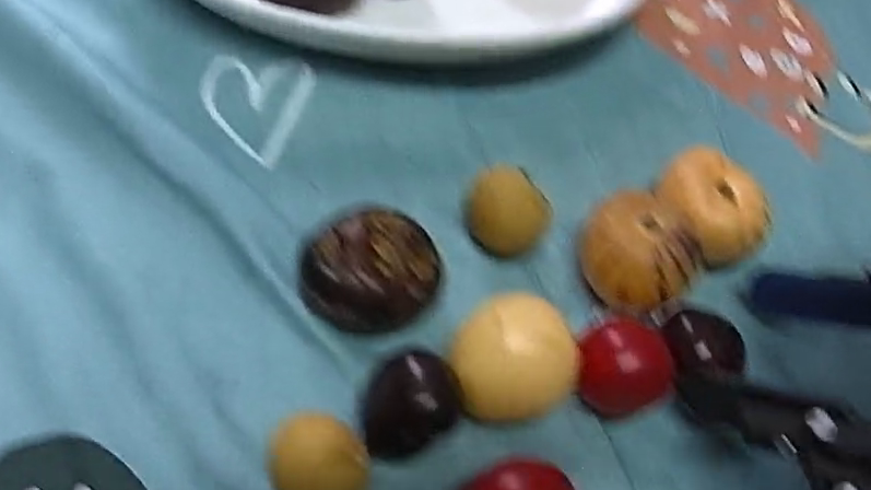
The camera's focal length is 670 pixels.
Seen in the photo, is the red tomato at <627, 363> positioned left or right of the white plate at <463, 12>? right
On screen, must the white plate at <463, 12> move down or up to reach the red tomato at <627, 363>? down
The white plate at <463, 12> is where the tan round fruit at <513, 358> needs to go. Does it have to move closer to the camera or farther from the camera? farther
